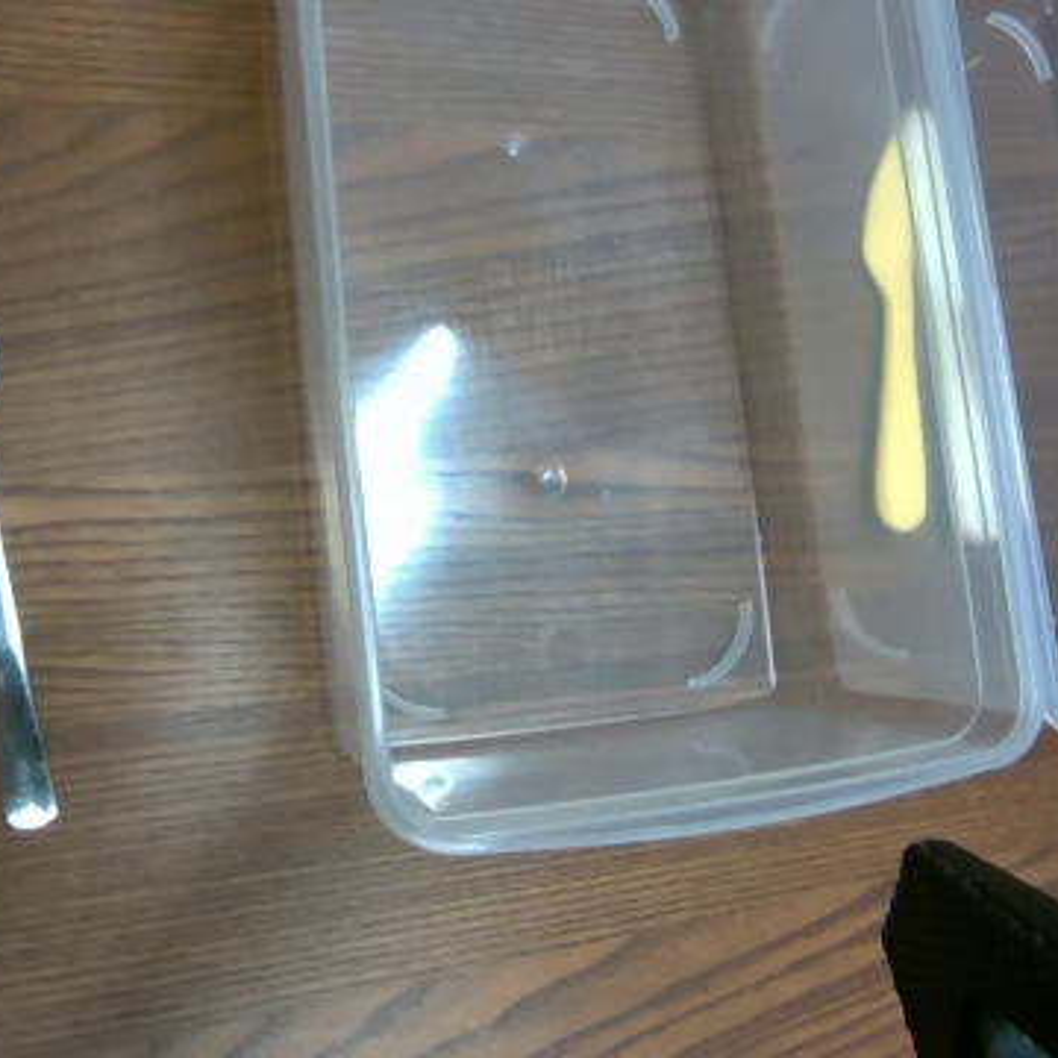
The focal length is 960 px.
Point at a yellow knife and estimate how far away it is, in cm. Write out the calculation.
Pixel: (886, 216)
Opposite edges: (887, 142), (902, 533)
Size in pixels = sqrt((902 - 887)^2 + (533 - 142)^2) = 391 px
Real size ≈ 11.9 cm
Depth = focal length * real size / size in pixels = 960 * 11.9 / 391 = 29.2 cm
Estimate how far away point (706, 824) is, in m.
0.219
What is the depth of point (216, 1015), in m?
0.277
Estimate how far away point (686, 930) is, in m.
0.321
